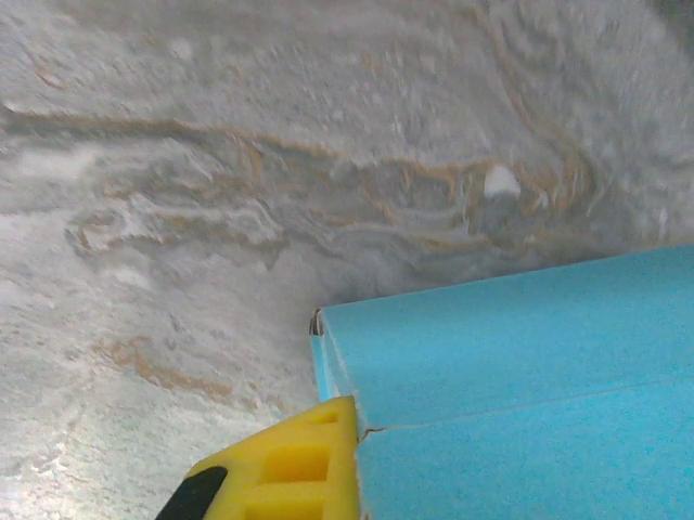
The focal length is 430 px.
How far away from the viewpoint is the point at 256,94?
8.46 inches

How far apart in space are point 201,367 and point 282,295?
56 mm

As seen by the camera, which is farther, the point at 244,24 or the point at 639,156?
the point at 639,156

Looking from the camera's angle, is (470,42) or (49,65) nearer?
(49,65)

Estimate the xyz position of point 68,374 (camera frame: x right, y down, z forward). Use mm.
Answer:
(-142, 57, 211)

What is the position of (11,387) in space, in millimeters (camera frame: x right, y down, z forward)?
(-168, 62, 207)

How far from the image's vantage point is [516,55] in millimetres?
232

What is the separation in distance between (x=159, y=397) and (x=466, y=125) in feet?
0.710

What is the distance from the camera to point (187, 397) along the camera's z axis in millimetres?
219

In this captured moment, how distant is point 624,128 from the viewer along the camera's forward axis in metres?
0.244

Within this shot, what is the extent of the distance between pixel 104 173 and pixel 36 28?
0.073m

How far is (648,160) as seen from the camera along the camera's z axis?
0.247m

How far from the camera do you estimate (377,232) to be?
22.8 cm

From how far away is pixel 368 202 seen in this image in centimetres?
22.6

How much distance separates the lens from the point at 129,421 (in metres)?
0.216

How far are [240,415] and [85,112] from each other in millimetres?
170

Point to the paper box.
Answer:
(521, 379)
